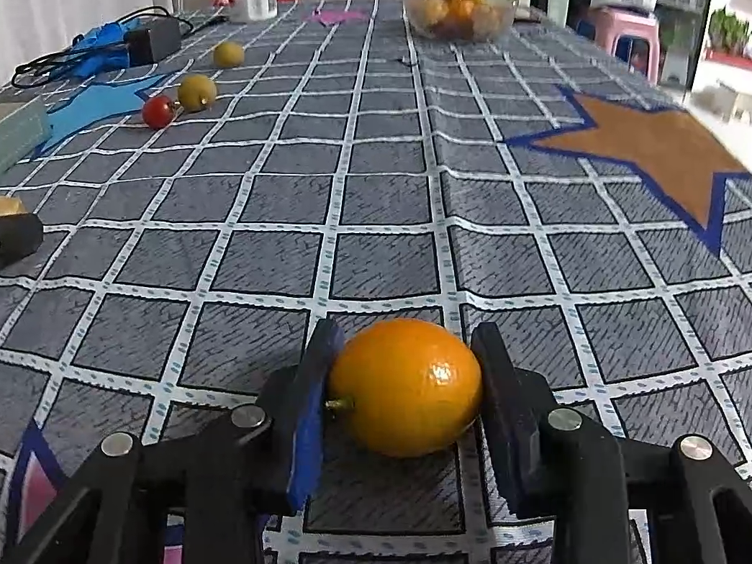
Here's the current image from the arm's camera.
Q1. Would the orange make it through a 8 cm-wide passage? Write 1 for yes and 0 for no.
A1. 1

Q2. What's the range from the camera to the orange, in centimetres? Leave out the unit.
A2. 8.9

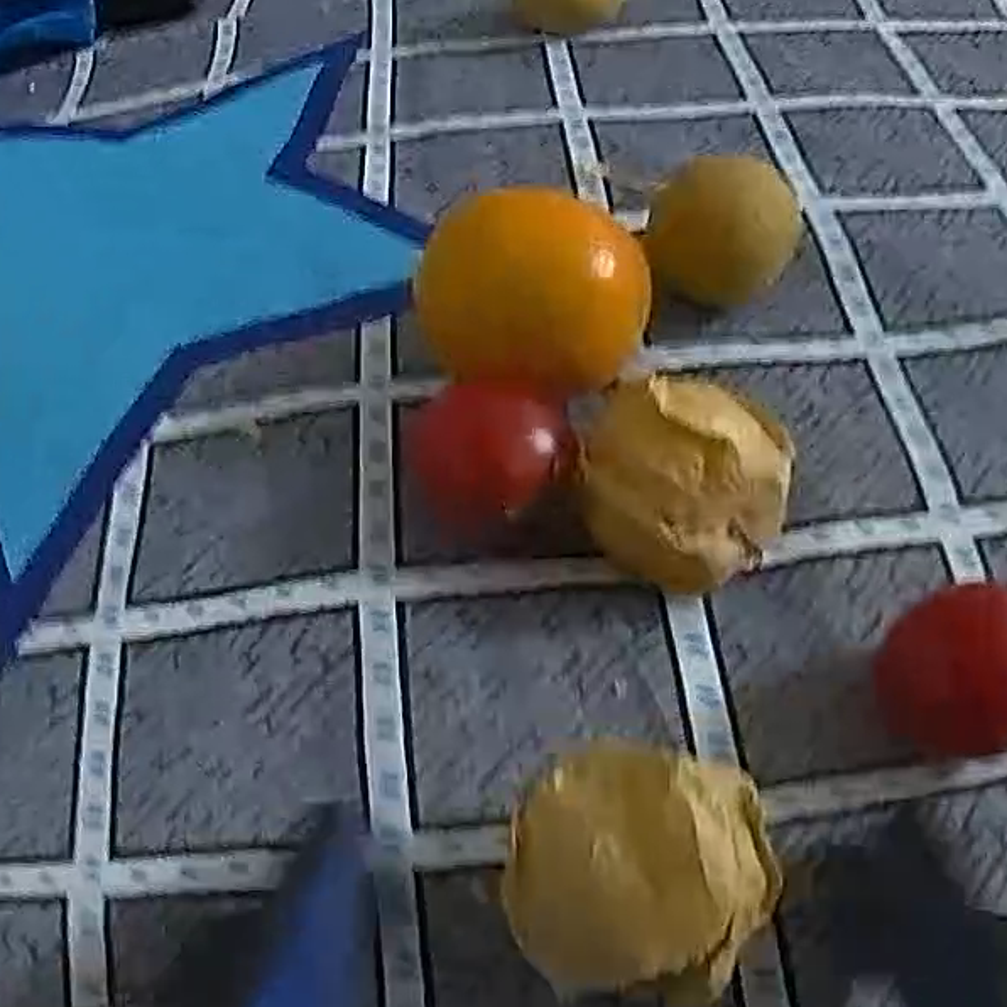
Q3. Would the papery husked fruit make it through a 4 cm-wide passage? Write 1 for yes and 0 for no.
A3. 1

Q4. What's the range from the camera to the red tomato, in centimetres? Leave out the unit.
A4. 12.1

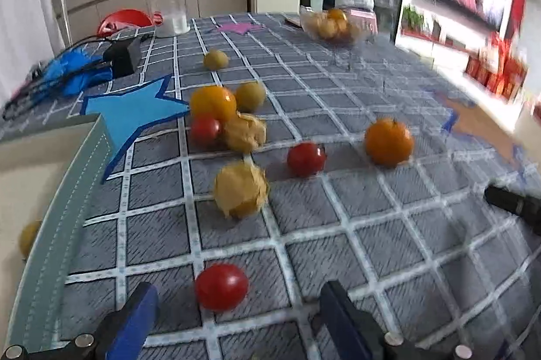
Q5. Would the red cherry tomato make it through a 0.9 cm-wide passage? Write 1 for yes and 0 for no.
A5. 0

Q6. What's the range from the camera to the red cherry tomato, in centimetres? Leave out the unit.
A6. 10.5

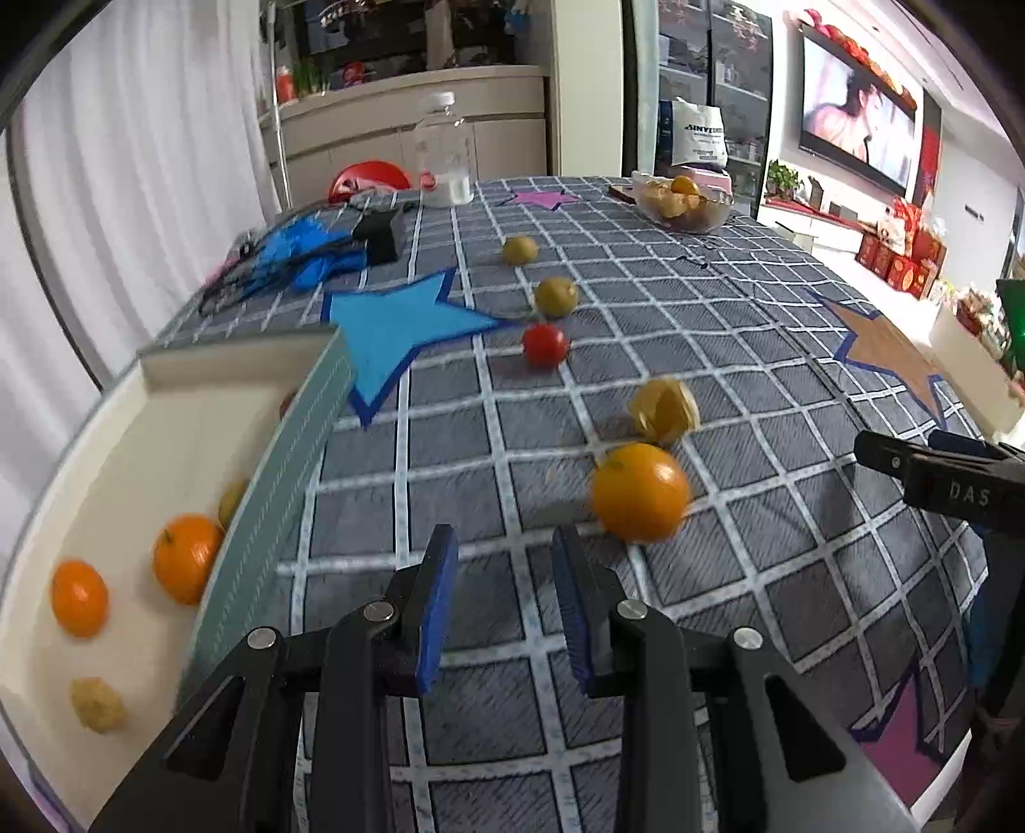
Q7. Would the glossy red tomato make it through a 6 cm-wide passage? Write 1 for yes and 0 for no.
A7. 1

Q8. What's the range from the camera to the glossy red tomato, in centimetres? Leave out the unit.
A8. 20.1

